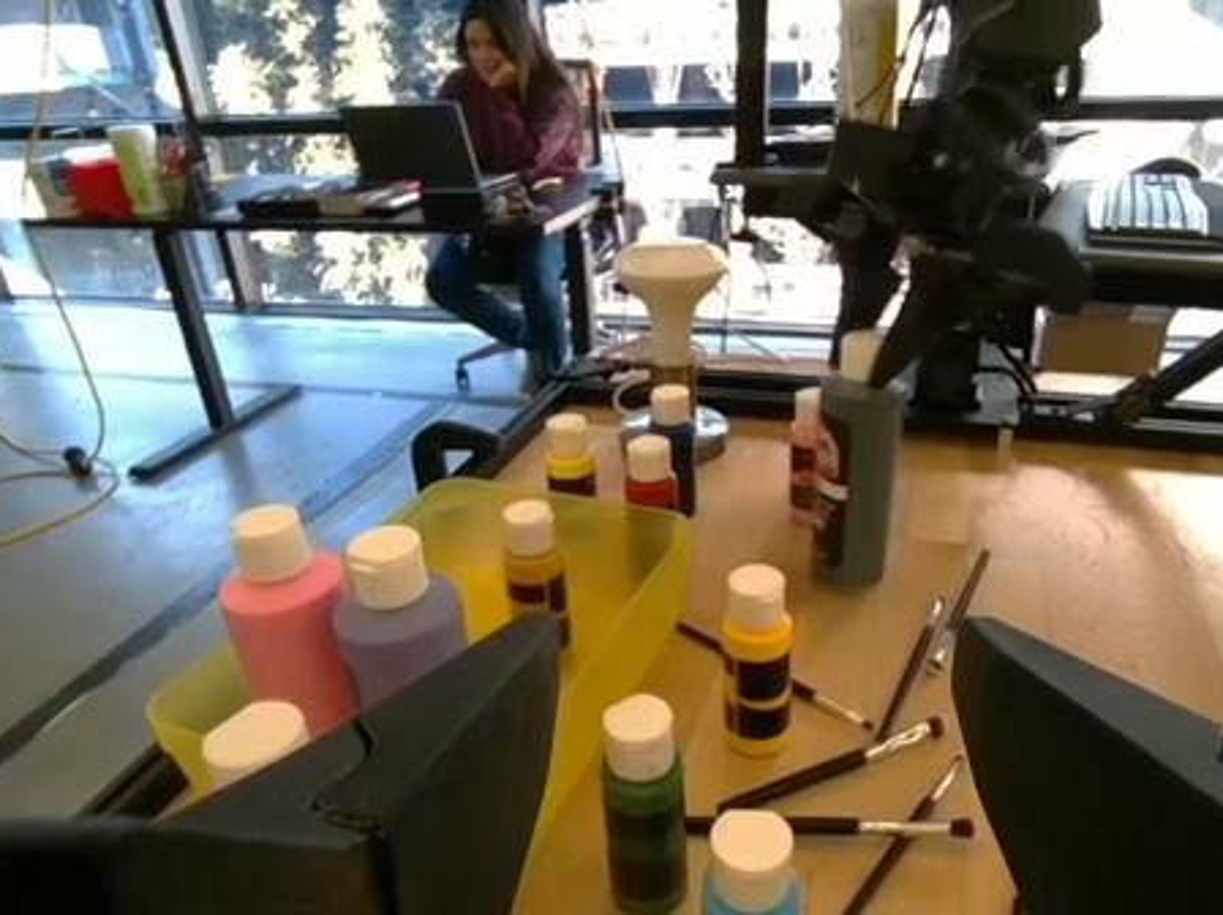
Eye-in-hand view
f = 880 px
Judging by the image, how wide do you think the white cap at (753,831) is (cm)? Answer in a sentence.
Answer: The white cap at (753,831) has a width of 2.4 centimetres.
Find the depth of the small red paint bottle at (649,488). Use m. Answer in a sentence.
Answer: The depth of the small red paint bottle at (649,488) is 0.566 metres.
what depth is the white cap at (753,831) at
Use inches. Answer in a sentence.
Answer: In this image, the depth of the white cap at (753,831) is roughly 11.3 inches.
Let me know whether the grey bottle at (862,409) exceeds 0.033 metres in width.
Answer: Yes.
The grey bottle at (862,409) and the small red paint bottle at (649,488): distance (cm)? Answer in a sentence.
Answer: The small red paint bottle at (649,488) lies at a distance from the grey bottle at (862,409) of about 14.4 centimetres.
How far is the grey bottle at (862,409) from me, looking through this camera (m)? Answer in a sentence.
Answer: The grey bottle at (862,409) sits 0.507 metres from the camera.
